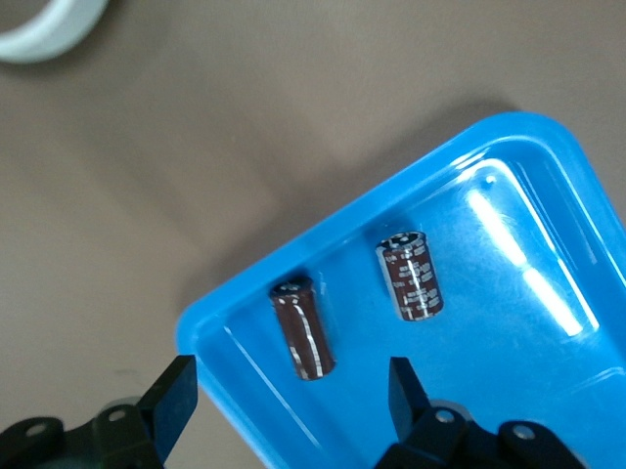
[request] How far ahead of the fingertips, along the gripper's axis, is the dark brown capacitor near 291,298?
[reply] roughly 2.7 inches
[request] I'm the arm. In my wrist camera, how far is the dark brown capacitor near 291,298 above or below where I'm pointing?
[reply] up 0.8 inches
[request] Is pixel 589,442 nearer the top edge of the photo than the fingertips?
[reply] no
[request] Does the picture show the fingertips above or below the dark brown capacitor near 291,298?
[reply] below
